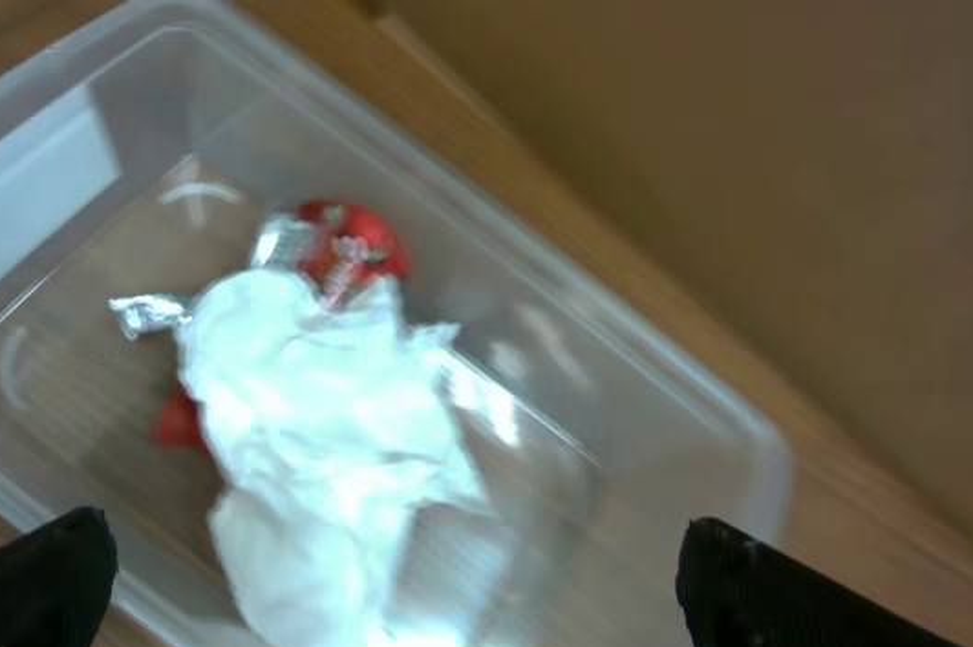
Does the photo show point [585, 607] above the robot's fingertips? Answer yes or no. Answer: No.
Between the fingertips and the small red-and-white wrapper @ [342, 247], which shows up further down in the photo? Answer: The fingertips.
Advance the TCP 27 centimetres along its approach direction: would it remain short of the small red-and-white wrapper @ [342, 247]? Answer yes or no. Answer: No.
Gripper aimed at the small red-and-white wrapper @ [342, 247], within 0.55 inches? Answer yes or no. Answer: No.
